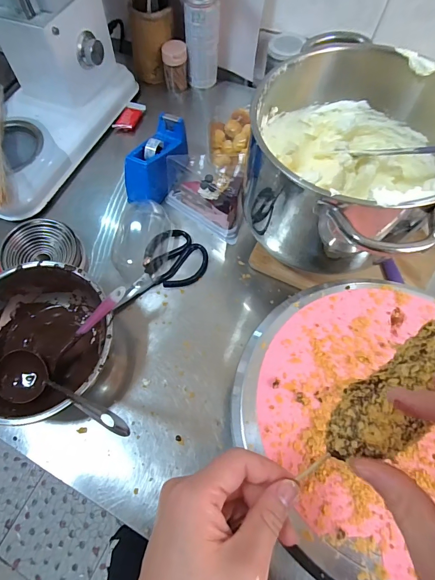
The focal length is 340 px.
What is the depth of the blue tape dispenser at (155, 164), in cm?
57.8
